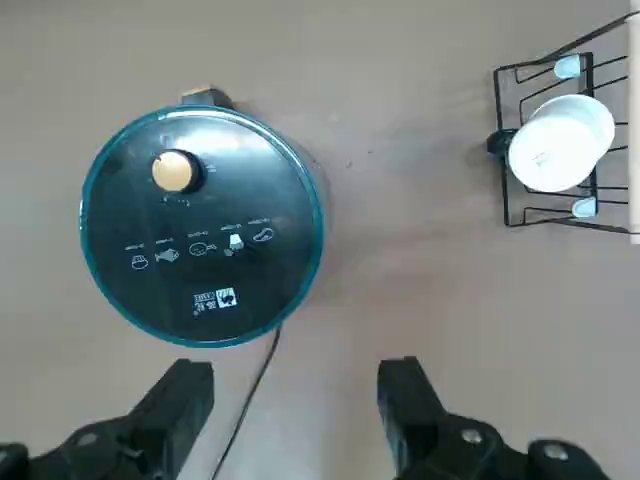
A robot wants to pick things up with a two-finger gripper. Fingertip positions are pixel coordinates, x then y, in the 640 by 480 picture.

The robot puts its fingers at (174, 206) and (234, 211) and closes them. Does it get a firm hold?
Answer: No

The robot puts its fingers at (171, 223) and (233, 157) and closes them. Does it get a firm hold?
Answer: No

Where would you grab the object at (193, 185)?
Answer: [[181, 138], [181, 205]]

